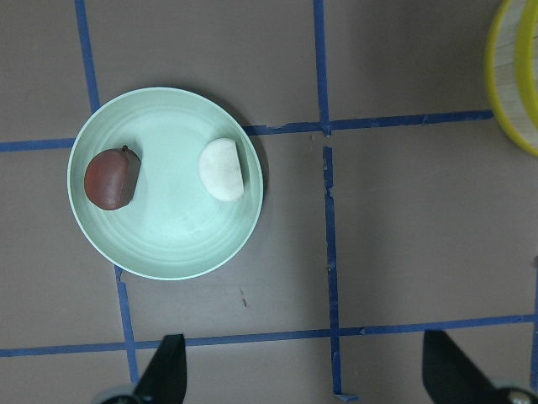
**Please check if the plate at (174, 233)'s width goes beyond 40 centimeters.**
no

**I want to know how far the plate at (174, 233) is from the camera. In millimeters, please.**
433 millimeters

